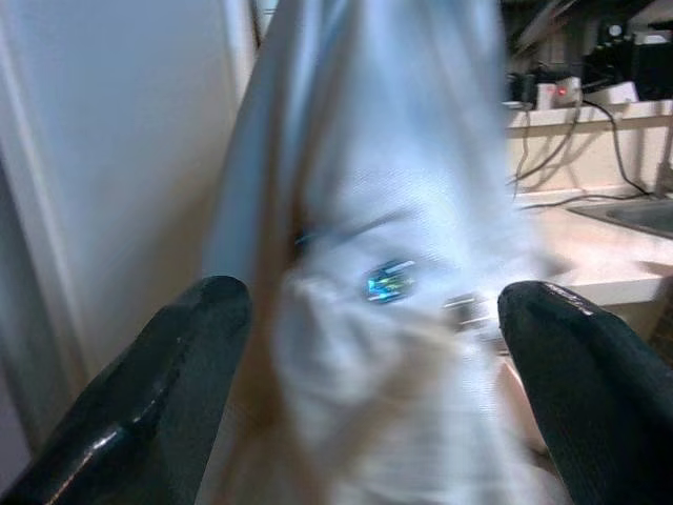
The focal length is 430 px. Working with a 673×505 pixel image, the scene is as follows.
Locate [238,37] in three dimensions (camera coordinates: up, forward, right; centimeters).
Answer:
(14.3, 27.5, -6.7)

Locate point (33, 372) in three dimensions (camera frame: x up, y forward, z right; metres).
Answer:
(-0.081, 0.298, -0.216)

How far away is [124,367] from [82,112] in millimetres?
275

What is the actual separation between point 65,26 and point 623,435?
0.34m

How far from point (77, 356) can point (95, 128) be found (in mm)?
160

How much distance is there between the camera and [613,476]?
6.4 centimetres

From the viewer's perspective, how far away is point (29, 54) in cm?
26.8

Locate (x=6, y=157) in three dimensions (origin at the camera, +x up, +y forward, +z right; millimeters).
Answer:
(64, 267, -211)

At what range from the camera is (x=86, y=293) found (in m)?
0.30

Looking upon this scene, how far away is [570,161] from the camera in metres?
0.93

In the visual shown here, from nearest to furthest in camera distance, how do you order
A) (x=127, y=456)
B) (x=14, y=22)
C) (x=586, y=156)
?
(x=127, y=456)
(x=14, y=22)
(x=586, y=156)

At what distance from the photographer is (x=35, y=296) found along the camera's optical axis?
0.939 feet

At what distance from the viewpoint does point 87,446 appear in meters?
0.06

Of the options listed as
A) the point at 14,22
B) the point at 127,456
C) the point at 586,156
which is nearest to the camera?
the point at 127,456

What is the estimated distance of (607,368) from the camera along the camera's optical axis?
2.62 inches

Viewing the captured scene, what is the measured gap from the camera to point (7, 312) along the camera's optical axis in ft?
0.93

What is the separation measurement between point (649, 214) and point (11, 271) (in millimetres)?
1049

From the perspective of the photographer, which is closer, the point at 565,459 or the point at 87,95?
the point at 565,459

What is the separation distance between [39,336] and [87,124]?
148 mm

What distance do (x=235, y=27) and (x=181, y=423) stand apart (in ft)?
0.90

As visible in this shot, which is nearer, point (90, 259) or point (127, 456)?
point (127, 456)

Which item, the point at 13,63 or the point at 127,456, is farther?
the point at 13,63

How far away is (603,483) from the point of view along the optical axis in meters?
0.07
